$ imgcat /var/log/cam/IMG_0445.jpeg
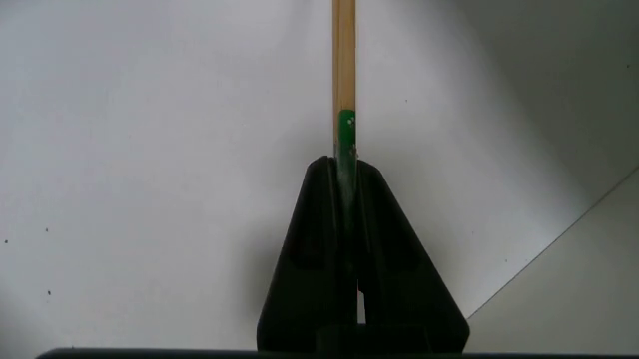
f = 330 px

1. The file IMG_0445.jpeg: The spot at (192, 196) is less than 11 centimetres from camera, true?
no
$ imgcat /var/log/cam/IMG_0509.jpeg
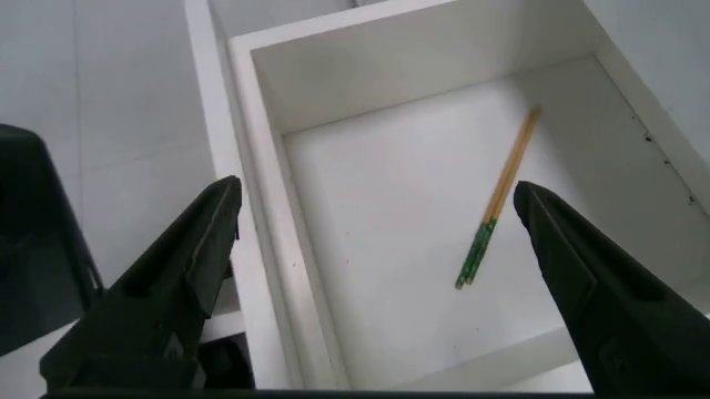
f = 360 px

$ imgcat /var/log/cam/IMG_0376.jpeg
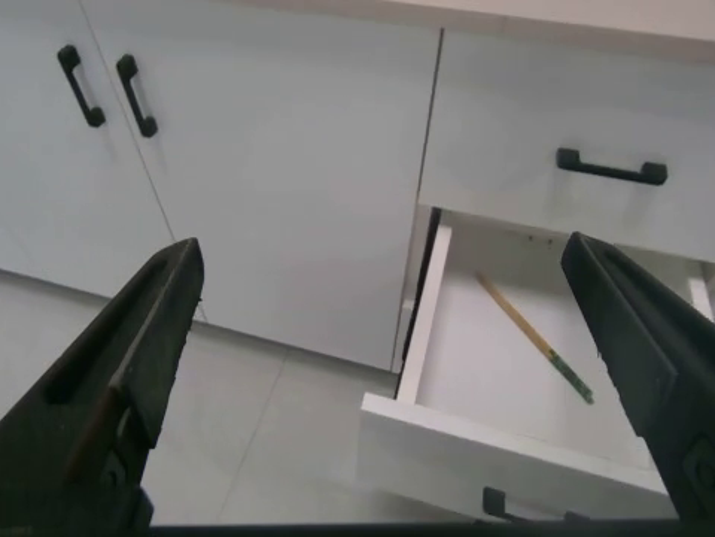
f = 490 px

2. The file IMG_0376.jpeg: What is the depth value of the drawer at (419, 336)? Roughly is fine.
53 centimetres
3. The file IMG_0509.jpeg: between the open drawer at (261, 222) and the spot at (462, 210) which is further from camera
the spot at (462, 210)
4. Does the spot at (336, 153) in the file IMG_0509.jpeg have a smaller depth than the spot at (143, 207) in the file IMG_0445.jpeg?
no
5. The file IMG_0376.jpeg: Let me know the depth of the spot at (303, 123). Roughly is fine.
57 centimetres
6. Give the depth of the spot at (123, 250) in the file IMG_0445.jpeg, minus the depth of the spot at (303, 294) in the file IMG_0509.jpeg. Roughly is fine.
-5 centimetres
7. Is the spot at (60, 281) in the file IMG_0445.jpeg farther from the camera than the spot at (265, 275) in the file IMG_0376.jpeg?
no
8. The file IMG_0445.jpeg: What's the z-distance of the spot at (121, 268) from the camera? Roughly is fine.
17 centimetres
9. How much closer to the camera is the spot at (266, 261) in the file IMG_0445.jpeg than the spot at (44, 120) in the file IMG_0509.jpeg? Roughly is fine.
76 centimetres
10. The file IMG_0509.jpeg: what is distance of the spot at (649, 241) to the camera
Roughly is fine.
39 centimetres
